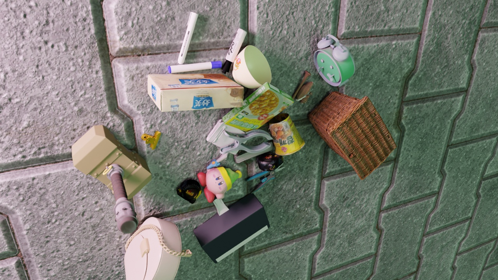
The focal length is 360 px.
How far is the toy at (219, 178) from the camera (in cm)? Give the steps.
Edges: (237, 170), (209, 202)
True size parallel to the image plane ≈ 13.3 cm
Apparent size = √((237 − 209)² + (202 − 170)²) = 43 px
Distance from the camera = focal length × true size / apparent size = 360 × 13.3 / 43 = 111.3 cm
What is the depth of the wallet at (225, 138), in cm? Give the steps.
Edges: (206, 140), (245, 132)
True size parallel to the image plane ≈ 11.9 cm
Apparent size = √((245 − 206)² + (140 − 132)²) = 40 px
Distance from the camera = focal length × true size / apparent size = 360 × 11.9 / 40 = 107.1 cm
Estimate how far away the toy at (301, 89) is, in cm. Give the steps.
Edges: (310, 73), (296, 101)
True size parallel to the image plane ≈ 9.6 cm
Apparent size = √((310 − 296)² + (101 − 73)²) = 31 px
Distance from the camera = focal length × true size / apparent size = 360 × 9.6 / 31 = 111.5 cm
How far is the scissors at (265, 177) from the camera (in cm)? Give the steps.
Edges: (251, 192), (284, 166)
True size parallel to the image plane ≈ 14.1 cm
Apparent size = √((284 − 251)² + (192 − 166)²) = 42 px
Distance from the camera = focal length × true size / apparent size = 360 × 14.1 / 42 = 120.9 cm
